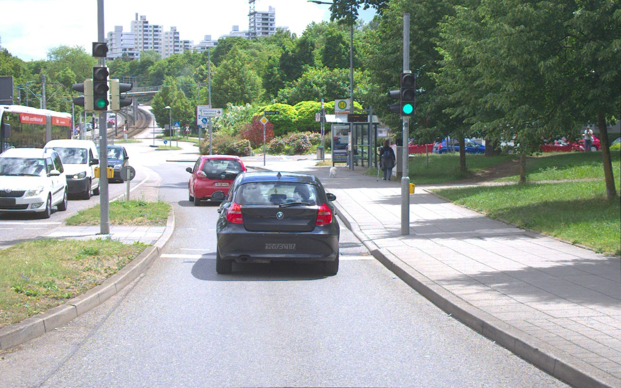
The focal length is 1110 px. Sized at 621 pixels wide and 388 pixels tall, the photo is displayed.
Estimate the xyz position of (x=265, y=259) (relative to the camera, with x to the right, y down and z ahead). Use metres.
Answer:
(-0.55, 0.89, 14.37)

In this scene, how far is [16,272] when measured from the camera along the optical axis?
44.1 feet

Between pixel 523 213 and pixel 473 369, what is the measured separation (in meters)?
16.3

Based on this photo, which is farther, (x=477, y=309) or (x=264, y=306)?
(x=264, y=306)

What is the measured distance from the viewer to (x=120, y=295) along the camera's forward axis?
41.6 ft

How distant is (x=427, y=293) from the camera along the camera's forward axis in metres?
13.5

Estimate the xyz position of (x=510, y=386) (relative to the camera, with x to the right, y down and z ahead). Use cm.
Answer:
(147, 142, 806)

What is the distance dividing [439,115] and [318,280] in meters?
26.6

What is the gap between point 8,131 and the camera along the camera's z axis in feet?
120

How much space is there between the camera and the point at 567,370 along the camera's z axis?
8131 mm

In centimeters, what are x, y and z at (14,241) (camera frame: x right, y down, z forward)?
(-537, 93, 2026)

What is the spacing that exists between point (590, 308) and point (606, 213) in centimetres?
1150

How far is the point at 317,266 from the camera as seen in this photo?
14.8 meters

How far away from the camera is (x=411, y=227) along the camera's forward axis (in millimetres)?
23320

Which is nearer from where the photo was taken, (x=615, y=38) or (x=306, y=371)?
(x=306, y=371)

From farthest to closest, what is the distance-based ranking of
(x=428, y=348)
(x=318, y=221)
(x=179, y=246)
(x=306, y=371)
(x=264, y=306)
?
(x=179, y=246) > (x=318, y=221) > (x=264, y=306) > (x=428, y=348) > (x=306, y=371)

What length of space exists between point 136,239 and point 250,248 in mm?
6386

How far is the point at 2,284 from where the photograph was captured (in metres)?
12.3

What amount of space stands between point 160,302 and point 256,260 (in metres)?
1.97

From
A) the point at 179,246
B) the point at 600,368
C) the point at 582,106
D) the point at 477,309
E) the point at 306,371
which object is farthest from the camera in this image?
the point at 582,106

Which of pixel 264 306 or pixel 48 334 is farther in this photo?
pixel 264 306

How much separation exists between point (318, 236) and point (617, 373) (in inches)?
276

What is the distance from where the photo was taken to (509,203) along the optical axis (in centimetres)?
2686
